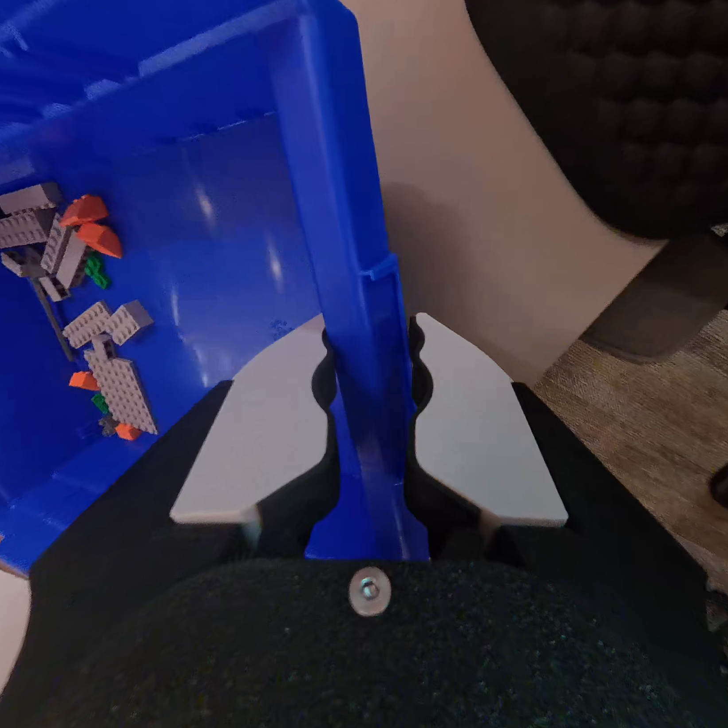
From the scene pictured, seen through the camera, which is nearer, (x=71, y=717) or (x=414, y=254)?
(x=71, y=717)

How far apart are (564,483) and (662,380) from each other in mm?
1178

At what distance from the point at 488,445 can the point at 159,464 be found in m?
0.067

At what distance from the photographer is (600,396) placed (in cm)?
100.5

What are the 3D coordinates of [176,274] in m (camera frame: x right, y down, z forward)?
(-0.103, -0.050, 0.199)

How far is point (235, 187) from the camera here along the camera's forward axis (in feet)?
0.518

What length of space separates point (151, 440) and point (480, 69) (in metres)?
0.317

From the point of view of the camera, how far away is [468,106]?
0.547 feet

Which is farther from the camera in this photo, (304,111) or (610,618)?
(304,111)

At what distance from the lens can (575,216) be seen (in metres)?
0.182

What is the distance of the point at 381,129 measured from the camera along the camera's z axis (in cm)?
17.8

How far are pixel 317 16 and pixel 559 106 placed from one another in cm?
12.8

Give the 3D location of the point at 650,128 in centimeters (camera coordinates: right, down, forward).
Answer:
(12.5, -10.2, 14.5)

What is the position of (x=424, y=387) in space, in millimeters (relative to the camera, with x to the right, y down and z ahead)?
(17, 6, 98)

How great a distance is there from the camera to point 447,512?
0.228ft

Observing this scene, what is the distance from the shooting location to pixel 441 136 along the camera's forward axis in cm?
17.5

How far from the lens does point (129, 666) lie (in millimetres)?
45

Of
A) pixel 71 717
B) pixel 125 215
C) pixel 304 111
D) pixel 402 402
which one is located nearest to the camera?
pixel 71 717

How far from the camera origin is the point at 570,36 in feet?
0.443

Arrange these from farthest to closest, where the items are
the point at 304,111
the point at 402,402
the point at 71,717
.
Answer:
the point at 402,402 > the point at 304,111 > the point at 71,717

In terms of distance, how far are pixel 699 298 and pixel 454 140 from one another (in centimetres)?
20.9

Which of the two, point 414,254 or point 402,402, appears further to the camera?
point 414,254

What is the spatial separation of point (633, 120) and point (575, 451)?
6.27 inches
